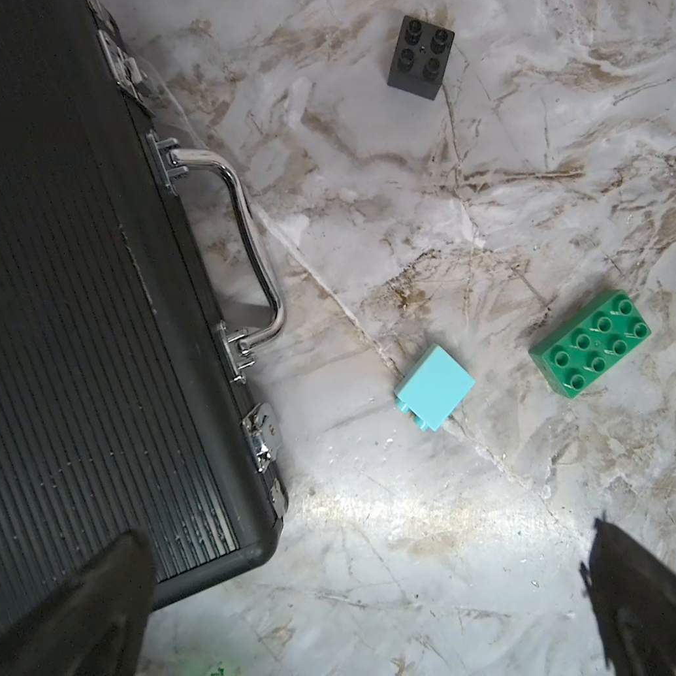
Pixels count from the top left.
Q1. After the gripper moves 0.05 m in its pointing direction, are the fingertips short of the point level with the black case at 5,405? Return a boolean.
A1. true

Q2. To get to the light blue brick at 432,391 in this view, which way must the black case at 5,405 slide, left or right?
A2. right

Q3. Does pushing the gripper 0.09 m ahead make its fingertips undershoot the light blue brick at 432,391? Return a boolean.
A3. true

